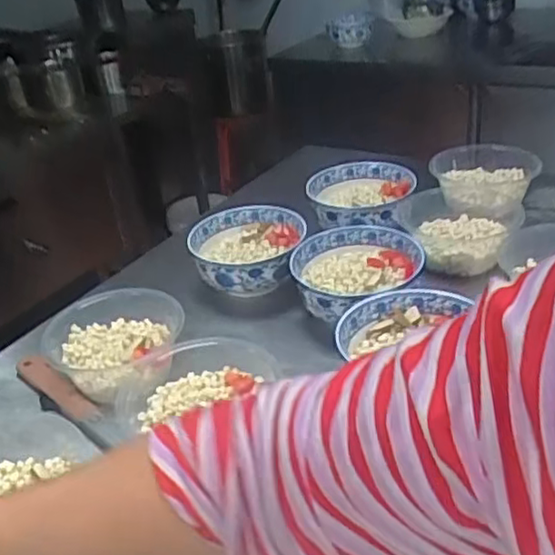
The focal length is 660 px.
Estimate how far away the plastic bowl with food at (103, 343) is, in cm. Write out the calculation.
Endpoints: (74, 384), (169, 294)
Physical size ≈ 16.3 cm
Size in pixels = √((169 − 74)² + (384 − 294)²) = 131 px
Depth = focal length × physical size / size in pixels = 660 × 16.3 / 131 = 82.1 cm
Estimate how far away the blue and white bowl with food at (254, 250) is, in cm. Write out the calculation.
Endpoints: (187, 237), (305, 237)
Physical size ≈ 17.5 cm
Size in pixels = 305 − 187 = 118 px
Depth = focal length × physical size / size in pixels = 660 × 17.5 / 118 = 97.9 cm
